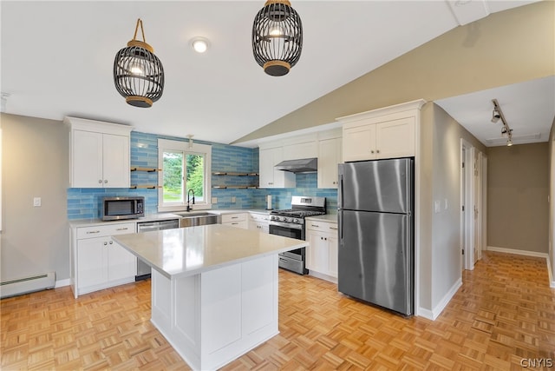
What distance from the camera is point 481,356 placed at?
212cm

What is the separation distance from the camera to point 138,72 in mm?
1442

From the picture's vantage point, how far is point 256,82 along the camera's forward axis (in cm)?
312

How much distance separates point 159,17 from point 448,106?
2.82 meters

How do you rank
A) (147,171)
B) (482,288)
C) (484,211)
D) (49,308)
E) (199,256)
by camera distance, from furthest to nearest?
1. (484,211)
2. (147,171)
3. (482,288)
4. (49,308)
5. (199,256)

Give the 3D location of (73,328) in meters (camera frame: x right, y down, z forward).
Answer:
(-1.93, 1.35, 2.55)

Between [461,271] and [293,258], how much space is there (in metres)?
2.44

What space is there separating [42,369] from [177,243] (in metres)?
1.30

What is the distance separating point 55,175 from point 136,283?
179cm

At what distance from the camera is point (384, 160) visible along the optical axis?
2.89 metres

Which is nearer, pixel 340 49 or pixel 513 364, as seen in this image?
pixel 513 364

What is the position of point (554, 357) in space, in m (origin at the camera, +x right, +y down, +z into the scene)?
(2.17, 1.35, 2.11)

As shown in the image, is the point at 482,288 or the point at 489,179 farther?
the point at 489,179

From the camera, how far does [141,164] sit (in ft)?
14.0

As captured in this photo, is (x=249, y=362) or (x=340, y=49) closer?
(x=249, y=362)

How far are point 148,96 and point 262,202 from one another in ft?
13.7

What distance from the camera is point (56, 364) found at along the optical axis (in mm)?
2049

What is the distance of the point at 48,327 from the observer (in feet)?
8.41

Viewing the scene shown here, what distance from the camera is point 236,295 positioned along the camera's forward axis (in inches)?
82.2

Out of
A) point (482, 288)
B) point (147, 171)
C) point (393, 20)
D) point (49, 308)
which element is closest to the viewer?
point (393, 20)

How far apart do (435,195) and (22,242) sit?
488cm

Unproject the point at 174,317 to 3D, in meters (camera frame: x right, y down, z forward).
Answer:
(-0.85, 1.09, 2.23)

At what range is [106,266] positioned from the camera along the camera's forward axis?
11.5ft
